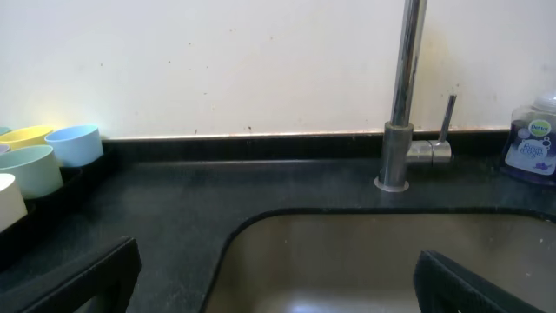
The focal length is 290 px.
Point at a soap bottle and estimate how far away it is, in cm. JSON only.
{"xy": [531, 138], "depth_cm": 39.9}
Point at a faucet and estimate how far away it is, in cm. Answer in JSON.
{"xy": [404, 87], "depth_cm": 36.0}
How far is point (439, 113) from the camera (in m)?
0.48
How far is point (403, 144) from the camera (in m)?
0.38
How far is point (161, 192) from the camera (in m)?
0.46
